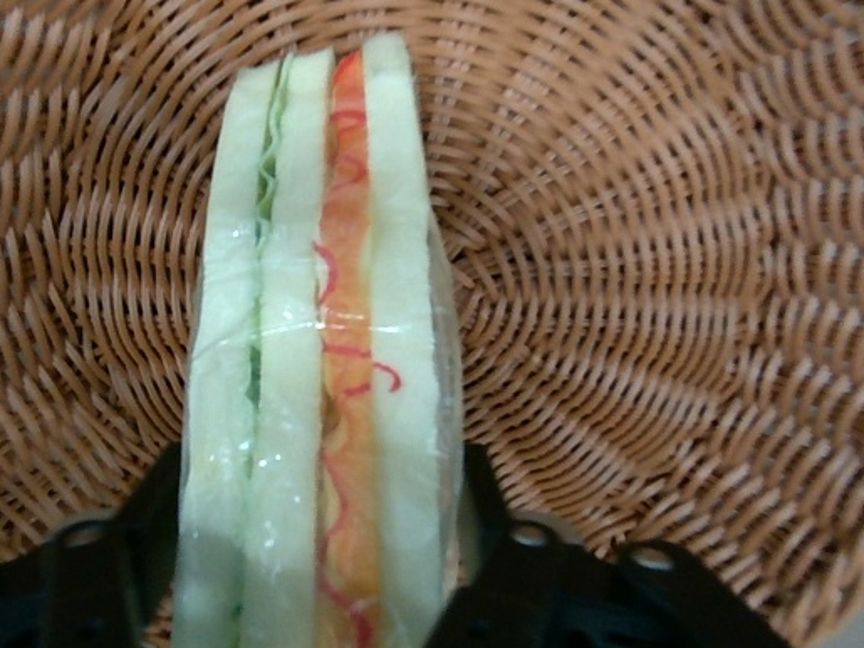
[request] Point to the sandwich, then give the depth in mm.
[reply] x=322, y=403, 123 mm
